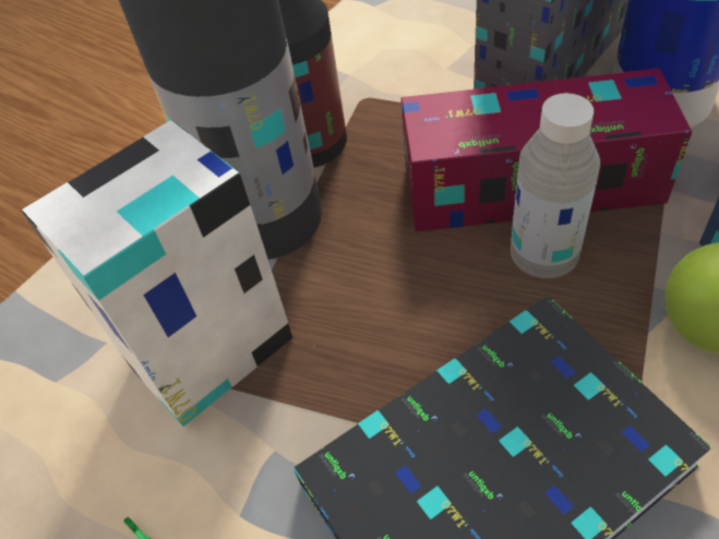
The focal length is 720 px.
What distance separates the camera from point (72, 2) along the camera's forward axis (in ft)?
8.080

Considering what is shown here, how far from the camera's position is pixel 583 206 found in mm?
462

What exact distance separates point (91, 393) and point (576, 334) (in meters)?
0.323

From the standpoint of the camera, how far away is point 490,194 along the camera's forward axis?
52.6cm

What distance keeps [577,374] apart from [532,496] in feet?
0.273

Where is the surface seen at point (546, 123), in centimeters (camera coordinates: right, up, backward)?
(11.1, 8.7, -42.6)

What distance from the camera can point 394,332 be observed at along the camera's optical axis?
501mm

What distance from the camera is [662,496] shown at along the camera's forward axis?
41.2 centimetres

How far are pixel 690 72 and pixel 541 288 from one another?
212 mm

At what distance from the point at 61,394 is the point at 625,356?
378 mm

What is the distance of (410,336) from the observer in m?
0.498

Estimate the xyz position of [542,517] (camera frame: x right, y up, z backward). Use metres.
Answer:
(0.099, -0.134, -0.387)

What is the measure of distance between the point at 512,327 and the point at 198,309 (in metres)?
0.195

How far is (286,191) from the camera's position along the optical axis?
0.509 metres

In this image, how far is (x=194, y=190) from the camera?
37.5 cm

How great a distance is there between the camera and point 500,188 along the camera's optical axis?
52.1 cm

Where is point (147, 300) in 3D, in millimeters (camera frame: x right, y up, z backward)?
(-110, -16, -385)

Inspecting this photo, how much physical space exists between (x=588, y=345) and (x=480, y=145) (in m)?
0.155
